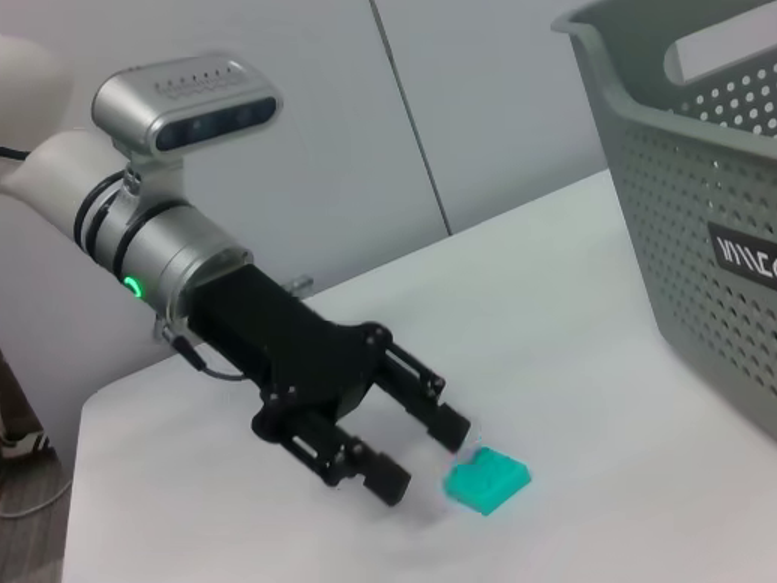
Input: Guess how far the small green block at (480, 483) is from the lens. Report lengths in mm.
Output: 463mm.
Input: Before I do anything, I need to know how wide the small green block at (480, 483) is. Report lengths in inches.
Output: 1.4in.
